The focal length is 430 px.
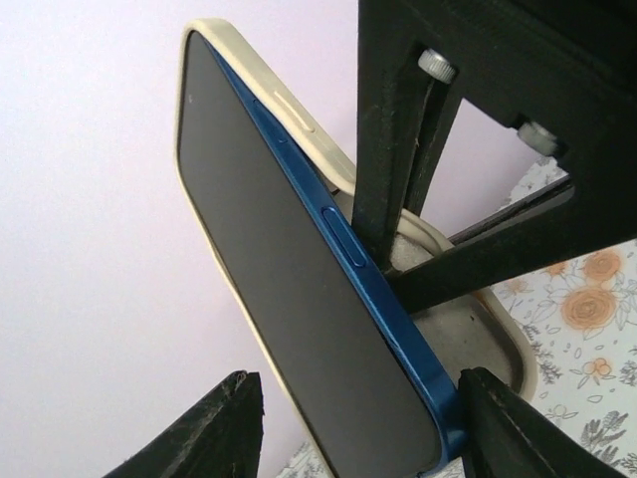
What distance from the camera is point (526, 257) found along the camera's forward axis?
0.077 m

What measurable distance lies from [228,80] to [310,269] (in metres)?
0.060

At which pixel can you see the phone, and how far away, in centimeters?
(265, 280), 14.6 centimeters

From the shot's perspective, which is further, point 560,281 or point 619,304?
point 560,281

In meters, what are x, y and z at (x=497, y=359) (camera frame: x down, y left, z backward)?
(0.028, -0.041, -0.096)

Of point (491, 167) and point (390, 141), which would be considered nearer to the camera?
point (390, 141)

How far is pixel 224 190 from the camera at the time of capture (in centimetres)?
15.5

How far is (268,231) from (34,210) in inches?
10.25

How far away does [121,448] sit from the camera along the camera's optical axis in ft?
1.239

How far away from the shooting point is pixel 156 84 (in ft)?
1.068

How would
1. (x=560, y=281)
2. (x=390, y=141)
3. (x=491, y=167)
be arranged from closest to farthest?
(x=390, y=141), (x=560, y=281), (x=491, y=167)

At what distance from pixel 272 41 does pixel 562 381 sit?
13.41 inches

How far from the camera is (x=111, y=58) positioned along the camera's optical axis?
0.311 metres

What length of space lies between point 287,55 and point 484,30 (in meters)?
0.322

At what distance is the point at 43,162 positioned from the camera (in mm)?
310

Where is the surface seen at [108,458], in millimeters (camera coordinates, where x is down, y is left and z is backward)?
(186, 177, -376)

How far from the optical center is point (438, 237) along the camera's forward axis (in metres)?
0.104

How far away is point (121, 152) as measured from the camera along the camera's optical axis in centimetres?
32.7
